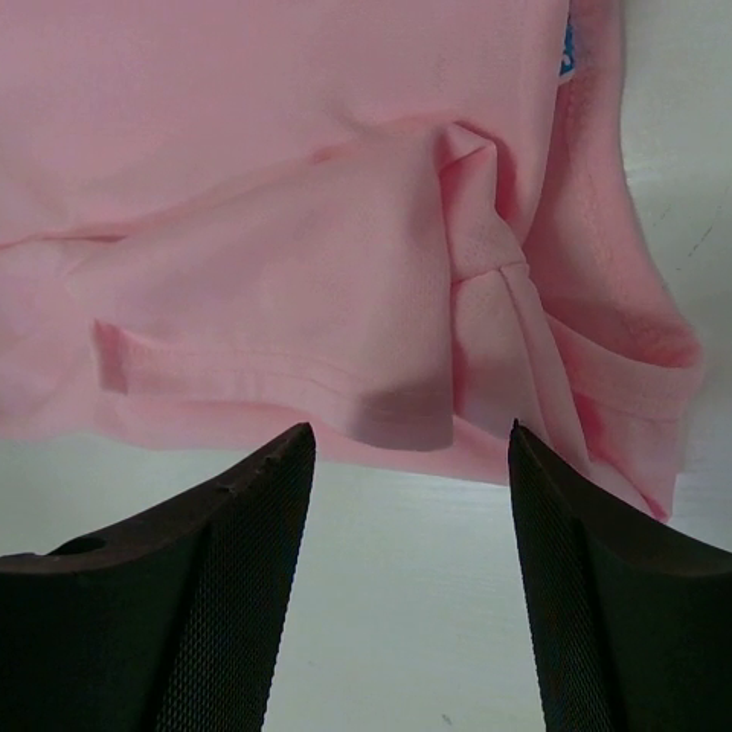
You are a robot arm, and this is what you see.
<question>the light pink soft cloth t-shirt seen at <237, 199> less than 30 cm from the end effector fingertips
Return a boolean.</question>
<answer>true</answer>
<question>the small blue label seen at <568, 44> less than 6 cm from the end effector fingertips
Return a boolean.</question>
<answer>false</answer>
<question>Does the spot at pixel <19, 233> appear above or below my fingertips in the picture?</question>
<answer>above</answer>
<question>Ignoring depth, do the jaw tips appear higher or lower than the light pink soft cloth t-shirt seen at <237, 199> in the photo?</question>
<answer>lower</answer>
